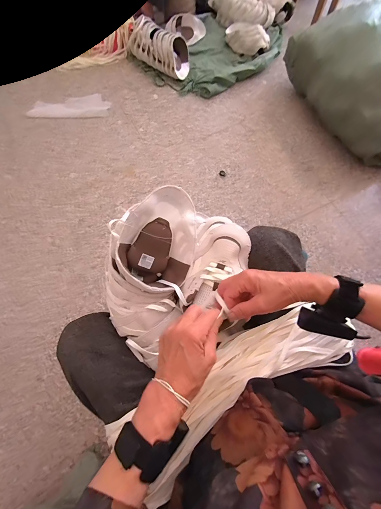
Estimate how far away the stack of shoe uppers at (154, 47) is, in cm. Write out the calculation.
Endpoints: (129, 37), (189, 70)
Physical size ≈ 37.3 cm
Size in the image = √((189 - 129)² + (70 - 37)²) = 68 px
Focal length ≈ 220 px
Depth = focal length × physical size / size in the image = 220 × 37.3 / 68 = 120.7 cm
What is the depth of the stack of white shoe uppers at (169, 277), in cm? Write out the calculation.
Endpoints: (244, 228), (131, 351)
Physical size ≈ 31.5 cm
Size in the image = √((244 - 131)² + (351 - 228)²) = 167 px
Depth = focal length × physical size / size in the image = 220 × 31.5 / 167 = 41.5 cm
